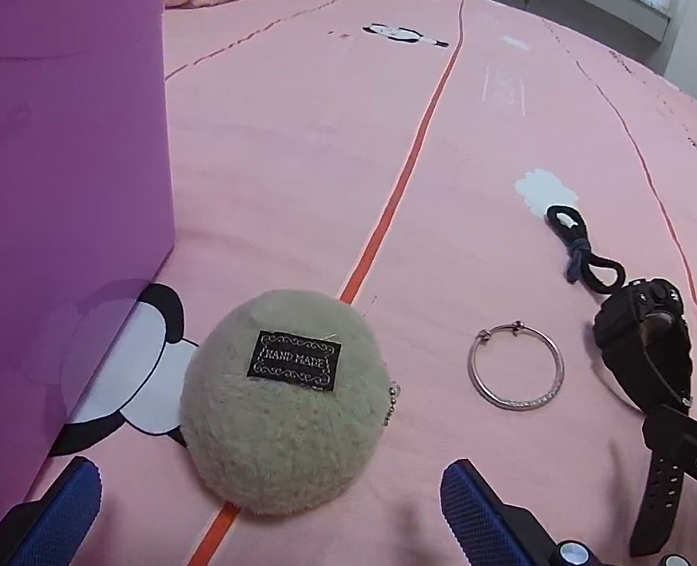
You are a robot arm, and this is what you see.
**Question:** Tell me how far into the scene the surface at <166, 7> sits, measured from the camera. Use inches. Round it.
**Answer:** About 25 in.

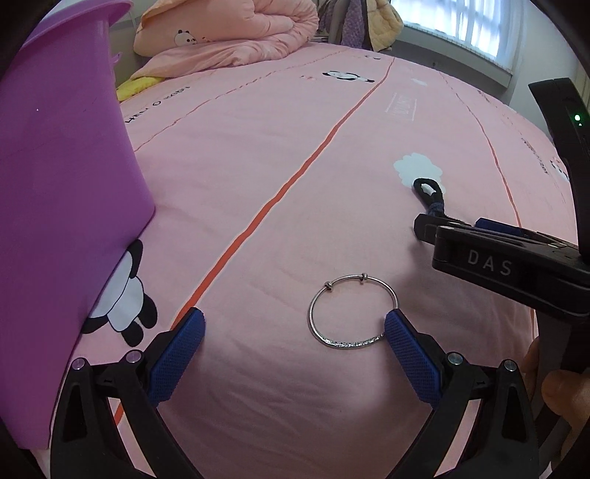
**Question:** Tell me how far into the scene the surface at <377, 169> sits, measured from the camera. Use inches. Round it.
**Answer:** About 8 in.

